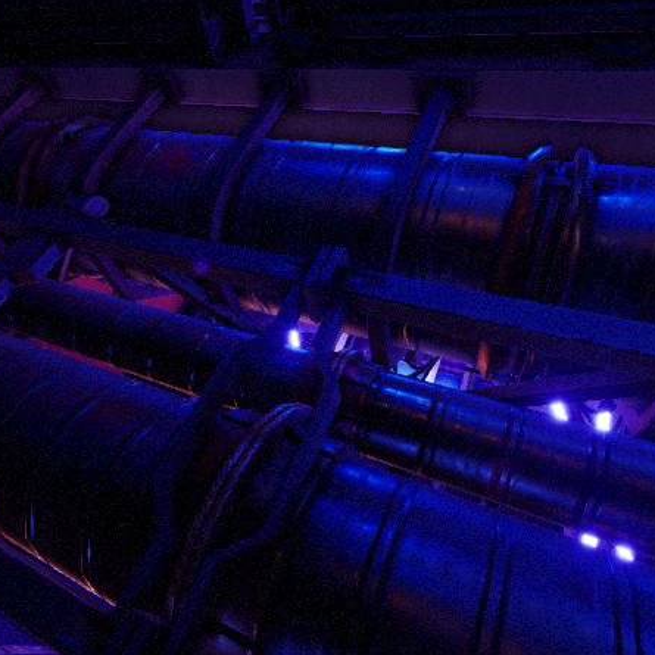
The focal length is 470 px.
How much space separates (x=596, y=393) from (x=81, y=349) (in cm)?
441

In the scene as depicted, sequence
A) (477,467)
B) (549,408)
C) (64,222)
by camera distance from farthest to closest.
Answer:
(549,408), (64,222), (477,467)

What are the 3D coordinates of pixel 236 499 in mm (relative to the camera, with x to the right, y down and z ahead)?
(-462, 854, 2307)

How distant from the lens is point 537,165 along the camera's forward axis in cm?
339

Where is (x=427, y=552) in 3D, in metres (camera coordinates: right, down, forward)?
(0.45, 1.04, 2.23)

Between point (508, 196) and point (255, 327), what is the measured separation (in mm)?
2421

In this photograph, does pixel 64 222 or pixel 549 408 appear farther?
pixel 549 408

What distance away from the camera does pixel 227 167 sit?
390 cm

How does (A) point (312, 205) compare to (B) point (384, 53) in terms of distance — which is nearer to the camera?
(A) point (312, 205)

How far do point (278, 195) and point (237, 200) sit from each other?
1.26 feet

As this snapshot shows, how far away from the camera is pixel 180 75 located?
15.9 feet

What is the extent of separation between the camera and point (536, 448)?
3159mm

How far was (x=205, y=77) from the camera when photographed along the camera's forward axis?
187 inches

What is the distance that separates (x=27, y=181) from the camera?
4.89 m

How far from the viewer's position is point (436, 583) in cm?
213

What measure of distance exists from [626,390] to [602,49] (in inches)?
96.6

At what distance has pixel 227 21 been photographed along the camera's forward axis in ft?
15.2

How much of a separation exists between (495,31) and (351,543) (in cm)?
381

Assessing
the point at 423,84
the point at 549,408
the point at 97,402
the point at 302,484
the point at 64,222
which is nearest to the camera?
the point at 302,484

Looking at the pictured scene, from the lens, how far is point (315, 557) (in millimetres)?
2251

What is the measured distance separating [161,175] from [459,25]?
2.82 metres

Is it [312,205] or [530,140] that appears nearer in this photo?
[312,205]

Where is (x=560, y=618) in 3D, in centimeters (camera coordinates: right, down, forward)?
(94, 119, 202)
